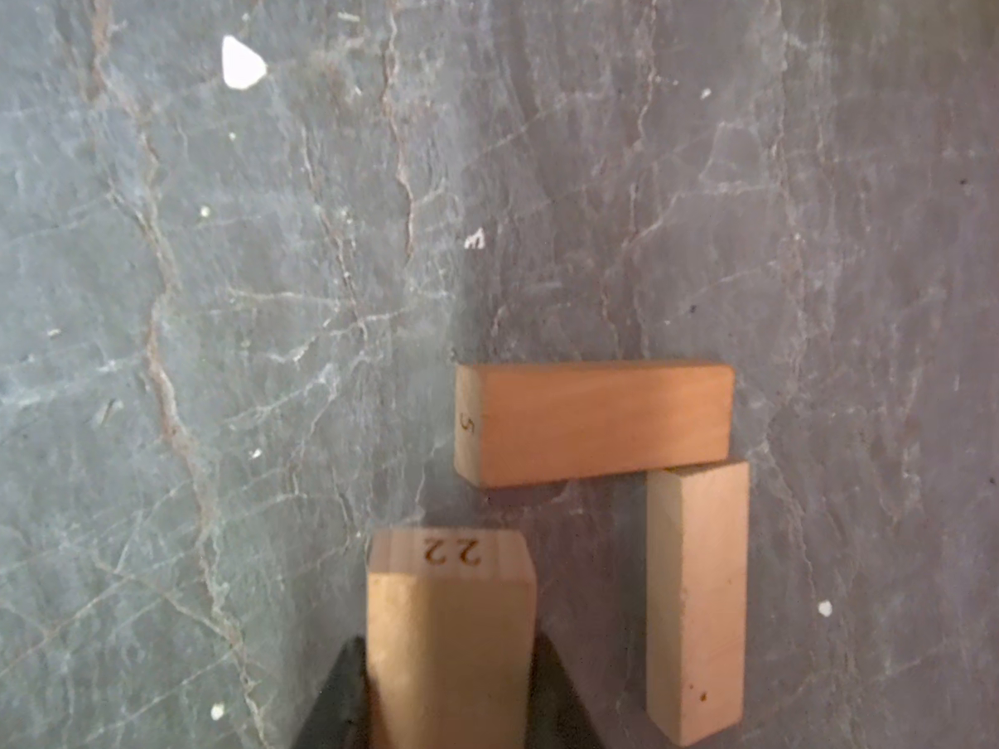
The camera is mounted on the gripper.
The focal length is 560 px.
What's the actual width across the block at (548, 419)? Answer: ~2.6 cm
Let me know the depth of the block at (548, 419). Answer: ~13.1 cm
